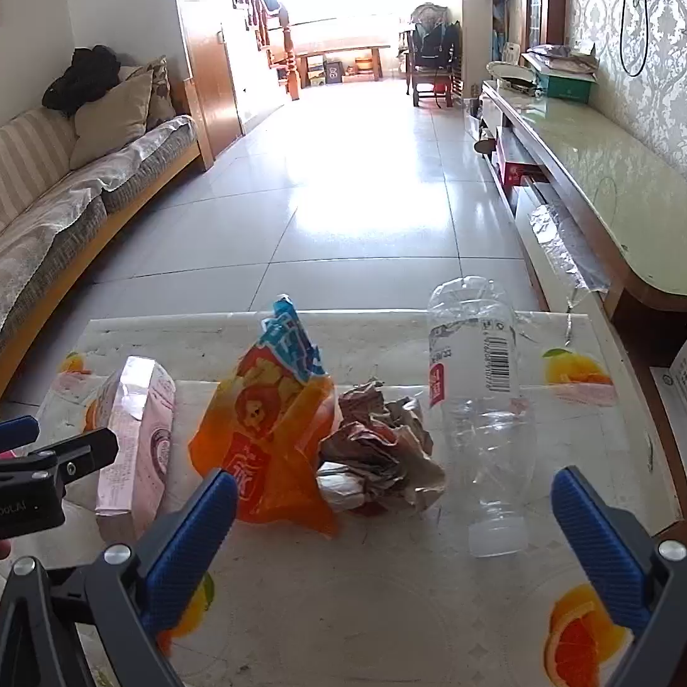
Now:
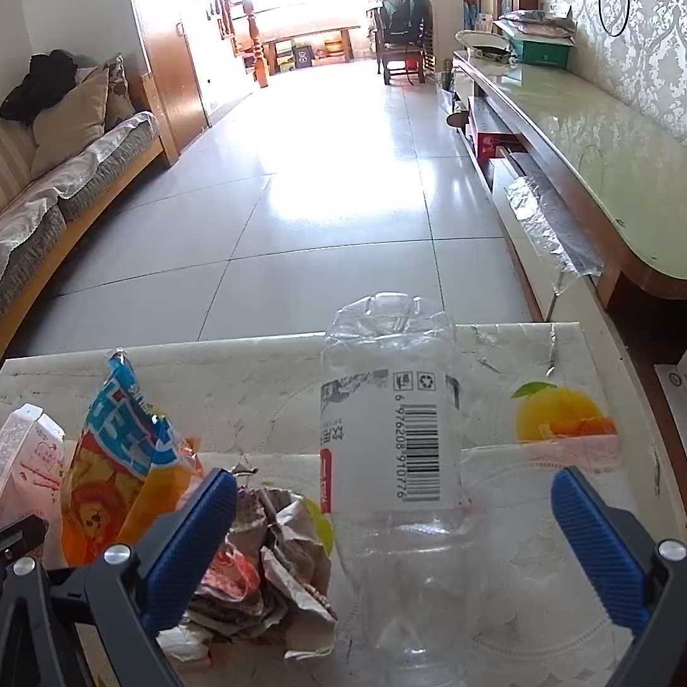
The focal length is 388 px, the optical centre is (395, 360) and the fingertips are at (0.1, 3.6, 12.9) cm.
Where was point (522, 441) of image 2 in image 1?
[550, 384]
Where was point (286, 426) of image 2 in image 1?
[386, 368]
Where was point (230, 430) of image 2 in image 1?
[341, 371]
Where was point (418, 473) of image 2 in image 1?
[498, 375]
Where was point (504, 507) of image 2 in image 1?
[541, 423]
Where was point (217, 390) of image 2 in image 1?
[326, 344]
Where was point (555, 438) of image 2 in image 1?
[572, 383]
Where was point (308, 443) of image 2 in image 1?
[403, 378]
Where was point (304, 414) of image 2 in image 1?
[400, 361]
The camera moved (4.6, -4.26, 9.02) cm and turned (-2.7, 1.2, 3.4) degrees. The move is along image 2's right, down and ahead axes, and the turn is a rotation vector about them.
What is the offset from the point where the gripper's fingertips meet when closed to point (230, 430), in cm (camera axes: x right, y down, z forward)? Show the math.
In image 1: (341, 371)
Lens distortion: too large to triangulate
Depth by eye ≈ 20.0 cm
Right of the camera ≈ -9.2 cm
Down from the camera ≈ 3.9 cm
From the fingertips = (right, down, depth) - fingertips = (-9.2, 3.9, 20.0) - (0.1, 3.6, 12.9) = (-9.3, 0.3, 7.1) cm
Is that point where the fingertips would close? no
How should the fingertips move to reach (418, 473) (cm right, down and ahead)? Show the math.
In image 1: (498, 375)
Lens distortion: small
With the camera's turn undone = (498, 375) rotated by (2.7, -1.2, -3.4) degrees = (489, 351)
Parallax in y = 351 - 473 = -122 px
Pixels from centre = 351 - 360 = -9 px
Depth = (focal length · move down - pixels from centre · move ahead) / parallax = (388 · (-4.26) - (-9) · 9.02) / (-122) = (-1652.88 - (-81.18)) / (-122) = -1571.7 / (-122) = 12.9 cm
Right of the camera = (x - centre x) · depth / focal length = (418 - 395) · 12.9 / 388 = 0.8 cm
Down from the camera = (y - centre y) · depth / focal length = (473 - 360) · 12.9 / 388 = 3.8 cm
From the fingertips = (right, down, depth) - fingertips = (0.8, 3.8, 12.9) - (0.1, 3.6, 12.9) = (0.7, 0.2, 0.0) cm
Is that point where the fingertips would close? yes
